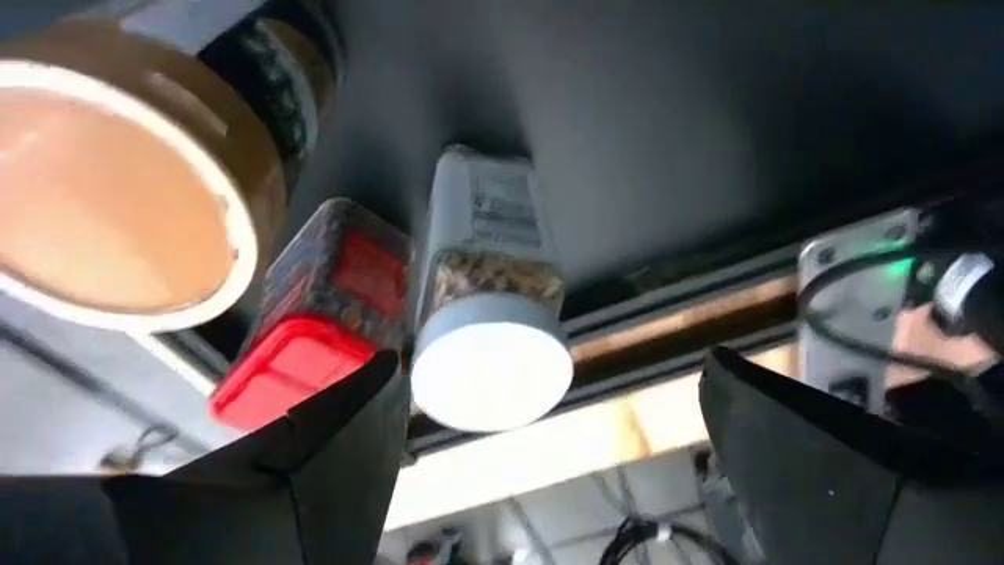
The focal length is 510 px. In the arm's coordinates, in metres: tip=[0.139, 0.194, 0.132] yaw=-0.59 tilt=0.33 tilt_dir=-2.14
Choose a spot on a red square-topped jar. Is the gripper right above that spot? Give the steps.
Red square-topped jar: at (314, 320)
Going straight down, the gripper lands at: (526, 126)
Offset right in the picture ≈ -0.078 m
Offset up in the picture ≈ -0.035 m
Picture right, in the arm's axes = (cos(yaw), sin(yaw)) = (cos(-0.59), sin(-0.59)) = (0.831, -0.556)
Picture up, in the arm's axes = (-sin(yaw), cos(yaw)) = (0.556, 0.831)
Move = offset right * picture right + offset up * picture up = -0.078 * (0.831, -0.556) + (-0.035) * (0.556, 0.831) = (-0.084, 0.014) m
New position = tip + move = (0.139, 0.194) + (-0.084, 0.014) = (0.055, 0.208) m
Length of the move = sqrt((-0.084)^2 + 0.014^2) = 0.085 m
Lined up (within 0.02 m)? 0.085 >= 0.02, so no
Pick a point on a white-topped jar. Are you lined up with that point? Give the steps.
White-topped jar: at (490, 298)
Going straight down, the gripper lands at: (526, 126)
Offset right in the picture ≈ -0.015 m
Offset up in the picture ≈ -0.015 m
Picture right, in the arm's axes = (cos(yaw), sin(yaw)) = (cos(-0.59), sin(-0.59)) = (0.831, -0.556)
Picture up, in the arm's axes = (-sin(yaw), cos(yaw)) = (0.556, 0.831)
Move = offset right * picture right + offset up * picture up = -0.015 * (0.831, -0.556) + (-0.015) * (0.556, 0.831) = (-0.021, -0.004) m
New position = tip + move = (0.139, 0.194) + (-0.021, -0.004) = (0.118, 0.190) m
Length of the move = sqrt((-0.021)^2 + (-0.004)^2) = 0.021 m
Lined up (within 0.02 m)? 0.021 >= 0.02, so no
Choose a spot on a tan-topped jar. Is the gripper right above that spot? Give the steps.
Tan-topped jar: at (116, 198)
Going straight down, the gripper lands at: (526, 126)
Offset right in the picture ≈ -0.098 m
Offset up in the picture ≈ 0.029 m (as if seen from straight overhead; perspective puts the point's pixel below the landing spot)
Picture right, in the arm's axes = (cos(yaw), sin(yaw)) = (cos(-0.59), sin(-0.59)) = (0.831, -0.556)
Picture up, in the arm's axes = (-sin(yaw), cos(yaw)) = (0.556, 0.831)
Move = offset right * picture right + offset up * picture up = -0.098 * (0.831, -0.556) + 0.029 * (0.556, 0.831) = (-0.065, 0.079) m
New position = tip + move = (0.139, 0.194) + (-0.065, 0.079) = (0.074, 0.273) m
Length of the move = sqrt((-0.065)^2 + 0.079^2) = 0.102 m
Lined up (within 0.02 m)? 0.102 >= 0.02, so no
